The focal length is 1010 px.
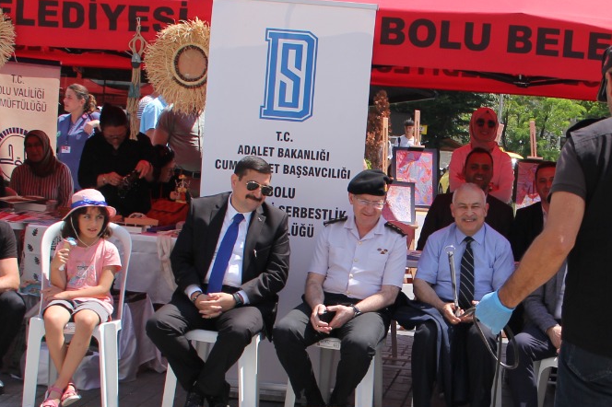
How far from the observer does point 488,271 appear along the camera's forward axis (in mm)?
6195

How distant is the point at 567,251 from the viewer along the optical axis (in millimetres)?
3107

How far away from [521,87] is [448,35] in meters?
2.26

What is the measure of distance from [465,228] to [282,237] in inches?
44.8

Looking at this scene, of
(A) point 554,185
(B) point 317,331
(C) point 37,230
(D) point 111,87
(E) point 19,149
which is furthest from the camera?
(D) point 111,87

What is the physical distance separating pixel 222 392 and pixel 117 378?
2.14ft

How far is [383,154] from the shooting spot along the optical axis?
14.0 m

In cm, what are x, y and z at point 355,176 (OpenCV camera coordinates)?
(32, -17, 659)

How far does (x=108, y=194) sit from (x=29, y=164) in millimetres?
739

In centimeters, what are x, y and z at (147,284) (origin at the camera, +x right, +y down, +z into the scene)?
(-107, 57, 718)

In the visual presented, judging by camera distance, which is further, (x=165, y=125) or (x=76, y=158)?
(x=76, y=158)

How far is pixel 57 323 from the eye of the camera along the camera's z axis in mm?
6144

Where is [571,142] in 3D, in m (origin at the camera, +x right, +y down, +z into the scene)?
(0.84, -0.20, 3.15)

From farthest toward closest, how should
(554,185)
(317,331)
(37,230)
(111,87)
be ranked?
(111,87)
(37,230)
(317,331)
(554,185)

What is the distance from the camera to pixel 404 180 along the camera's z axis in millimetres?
15960

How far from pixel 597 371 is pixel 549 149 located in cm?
3247

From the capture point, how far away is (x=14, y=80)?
851 centimetres

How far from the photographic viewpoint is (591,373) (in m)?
3.17

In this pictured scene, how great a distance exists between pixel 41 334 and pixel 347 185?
205 cm

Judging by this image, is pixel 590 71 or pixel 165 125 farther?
pixel 165 125

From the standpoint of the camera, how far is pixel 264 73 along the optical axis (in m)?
6.71

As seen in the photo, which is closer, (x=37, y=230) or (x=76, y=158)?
(x=37, y=230)

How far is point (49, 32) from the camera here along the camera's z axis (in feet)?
24.7
